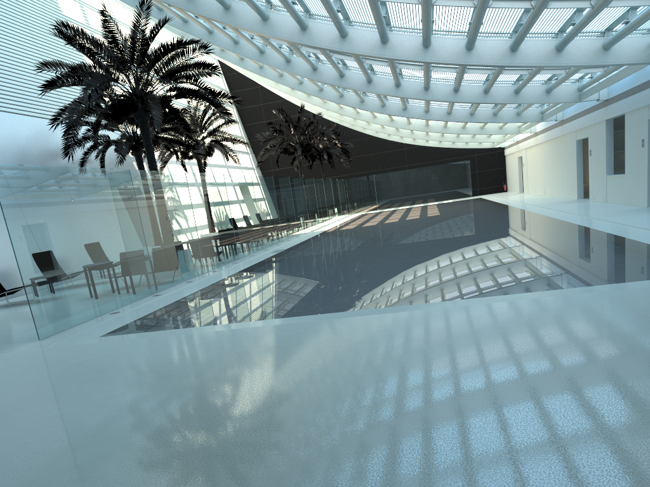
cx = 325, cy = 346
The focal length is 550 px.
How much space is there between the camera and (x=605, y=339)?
4.71 m

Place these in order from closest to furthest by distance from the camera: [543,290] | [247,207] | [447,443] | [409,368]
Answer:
[447,443] < [409,368] < [543,290] < [247,207]

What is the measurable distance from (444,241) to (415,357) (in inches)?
399

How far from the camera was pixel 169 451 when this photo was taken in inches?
148

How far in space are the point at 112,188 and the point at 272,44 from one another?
28.1ft

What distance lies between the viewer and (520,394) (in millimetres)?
3820

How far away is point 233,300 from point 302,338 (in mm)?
4050

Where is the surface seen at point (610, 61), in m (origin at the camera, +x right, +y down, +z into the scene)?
(6.17, -6.16, 11.97)

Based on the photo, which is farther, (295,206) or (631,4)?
(295,206)

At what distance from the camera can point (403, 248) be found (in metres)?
14.4

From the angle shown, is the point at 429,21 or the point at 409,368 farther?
the point at 429,21

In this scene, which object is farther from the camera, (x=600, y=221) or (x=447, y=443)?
(x=600, y=221)

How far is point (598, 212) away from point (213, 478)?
1564cm

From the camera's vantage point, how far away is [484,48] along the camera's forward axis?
12.3m

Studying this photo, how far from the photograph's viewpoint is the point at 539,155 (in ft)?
95.0

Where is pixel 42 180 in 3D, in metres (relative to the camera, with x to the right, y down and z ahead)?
(-4.57, -2.69, 8.95)

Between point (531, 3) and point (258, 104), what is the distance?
37.1 metres

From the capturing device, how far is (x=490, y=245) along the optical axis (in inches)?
489

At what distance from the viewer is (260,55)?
1886cm

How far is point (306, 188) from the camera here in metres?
28.5

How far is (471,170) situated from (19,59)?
31.2 meters

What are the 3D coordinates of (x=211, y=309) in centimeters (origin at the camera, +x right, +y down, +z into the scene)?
(-192, -62, 936)

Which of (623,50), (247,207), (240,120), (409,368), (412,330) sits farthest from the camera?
(240,120)
